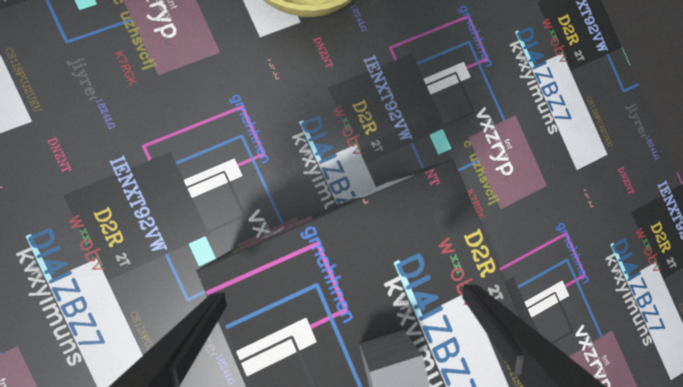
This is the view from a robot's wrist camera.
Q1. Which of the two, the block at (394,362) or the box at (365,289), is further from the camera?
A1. The box

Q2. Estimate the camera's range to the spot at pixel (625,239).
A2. 8.7 inches

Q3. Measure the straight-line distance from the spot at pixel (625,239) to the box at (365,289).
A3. 9.1 inches

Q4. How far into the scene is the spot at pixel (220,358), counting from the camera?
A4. 7.1 inches

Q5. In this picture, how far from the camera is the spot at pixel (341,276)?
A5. 5.3 inches

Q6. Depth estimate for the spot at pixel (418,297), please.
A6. 5.5 inches

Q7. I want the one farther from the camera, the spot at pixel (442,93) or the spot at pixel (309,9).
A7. The spot at pixel (442,93)

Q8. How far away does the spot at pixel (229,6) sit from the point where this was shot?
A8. 7.5 inches

